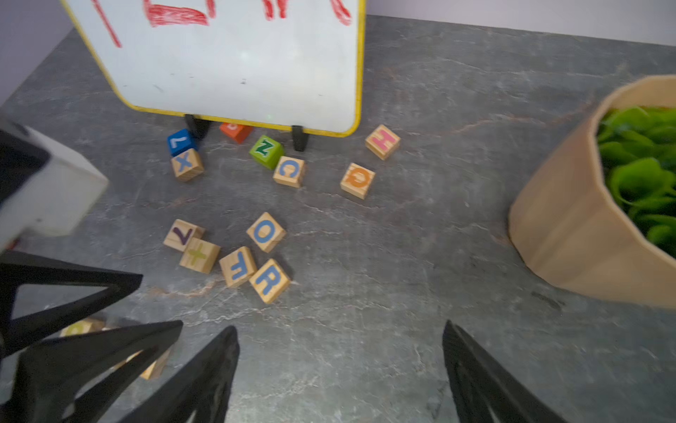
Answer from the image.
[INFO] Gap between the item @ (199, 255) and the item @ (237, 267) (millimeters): 13
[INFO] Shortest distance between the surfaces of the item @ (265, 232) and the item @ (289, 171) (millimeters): 38
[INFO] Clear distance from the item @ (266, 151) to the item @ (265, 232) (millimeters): 57
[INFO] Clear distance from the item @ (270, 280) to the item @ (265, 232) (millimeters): 12
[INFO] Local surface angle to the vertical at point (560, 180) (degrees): 4
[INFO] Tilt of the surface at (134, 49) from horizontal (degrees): 65
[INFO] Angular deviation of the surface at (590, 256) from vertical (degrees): 7
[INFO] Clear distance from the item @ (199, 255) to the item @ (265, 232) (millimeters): 37
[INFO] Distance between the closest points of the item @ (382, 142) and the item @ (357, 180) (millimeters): 22
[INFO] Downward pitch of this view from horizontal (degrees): 68
